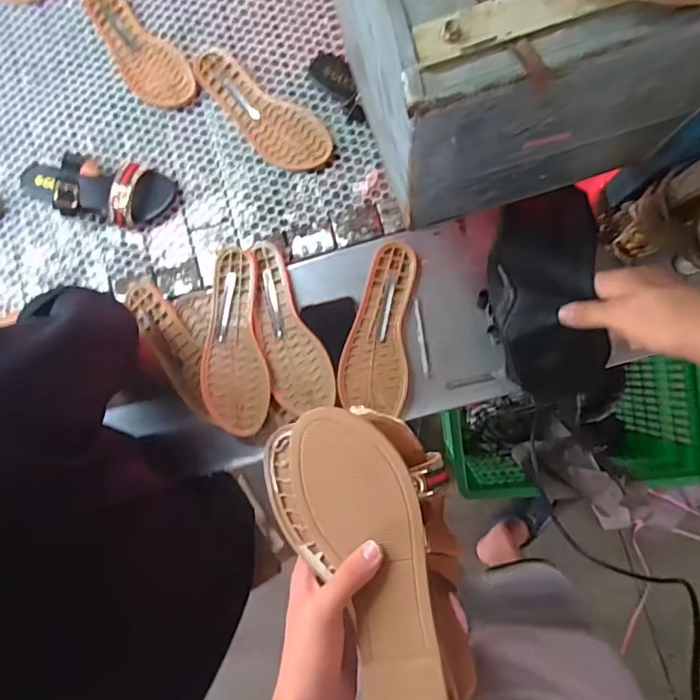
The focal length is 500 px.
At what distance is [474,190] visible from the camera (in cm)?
44.5

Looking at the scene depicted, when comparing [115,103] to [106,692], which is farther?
[115,103]

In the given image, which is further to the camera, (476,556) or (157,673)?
(476,556)

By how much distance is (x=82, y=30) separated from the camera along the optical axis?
738 mm

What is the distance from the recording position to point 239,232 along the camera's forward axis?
27.66 inches

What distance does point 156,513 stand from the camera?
0.632 m

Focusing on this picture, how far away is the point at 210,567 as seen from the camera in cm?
74.0

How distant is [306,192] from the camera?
692 millimetres

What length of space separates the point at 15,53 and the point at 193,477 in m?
0.689

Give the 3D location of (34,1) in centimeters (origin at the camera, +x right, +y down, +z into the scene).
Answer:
(-47.6, -52.5, 75.0)

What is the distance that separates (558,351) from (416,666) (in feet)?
1.096

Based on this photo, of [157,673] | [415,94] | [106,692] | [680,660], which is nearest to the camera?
[415,94]

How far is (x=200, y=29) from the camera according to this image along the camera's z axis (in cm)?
71.9

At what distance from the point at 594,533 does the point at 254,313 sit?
117.2cm

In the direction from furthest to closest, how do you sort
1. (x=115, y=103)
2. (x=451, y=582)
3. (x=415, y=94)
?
(x=115, y=103)
(x=451, y=582)
(x=415, y=94)

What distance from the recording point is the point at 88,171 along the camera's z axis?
69.3cm

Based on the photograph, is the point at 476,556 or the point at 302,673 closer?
the point at 302,673

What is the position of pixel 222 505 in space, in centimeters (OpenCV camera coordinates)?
(-19.6, 23.8, 76.0)

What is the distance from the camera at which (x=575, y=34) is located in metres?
0.277

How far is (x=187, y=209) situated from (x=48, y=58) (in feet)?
1.045

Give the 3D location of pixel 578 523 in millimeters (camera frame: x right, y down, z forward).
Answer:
(618, 469, 1347)

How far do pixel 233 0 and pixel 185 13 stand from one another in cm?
7.3

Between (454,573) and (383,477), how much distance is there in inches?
4.38
